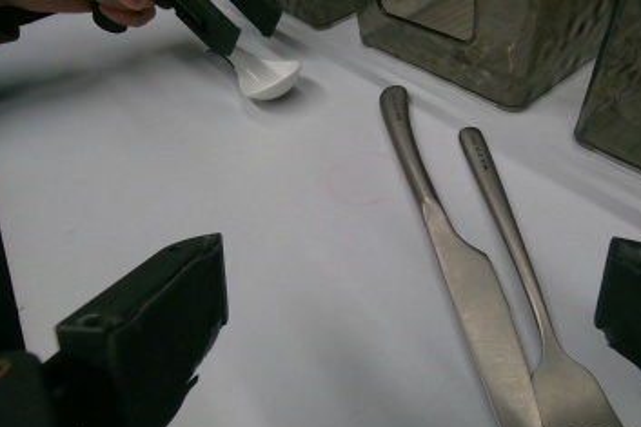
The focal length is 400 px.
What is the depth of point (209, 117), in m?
0.271
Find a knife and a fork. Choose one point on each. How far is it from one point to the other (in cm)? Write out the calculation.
Knife: pixel (478, 298), depth ≈ 15.6 cm
Fork: pixel (574, 406), depth ≈ 12.6 cm
Gap in the image plane ≈ 3.7 cm
Depth gap = 15.6 - 12.6 = 3.0 cm
Total distance = sqrt(gap in the image plane^2 + depth gap^2) = sqrt(3.7^2 + 3.0^2) = 4.8 cm
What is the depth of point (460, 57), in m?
0.234
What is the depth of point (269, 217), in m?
0.202
